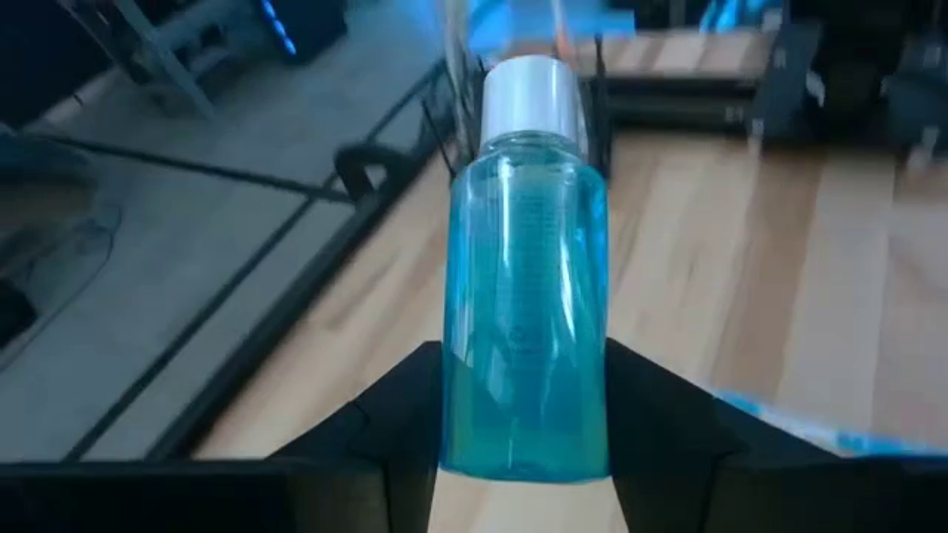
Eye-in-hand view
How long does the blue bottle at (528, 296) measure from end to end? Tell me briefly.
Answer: Probably 88 millimetres.
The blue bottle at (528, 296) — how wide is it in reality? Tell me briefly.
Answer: I'd put it at 34 millimetres.
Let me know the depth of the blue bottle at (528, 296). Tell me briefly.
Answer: 93 millimetres.
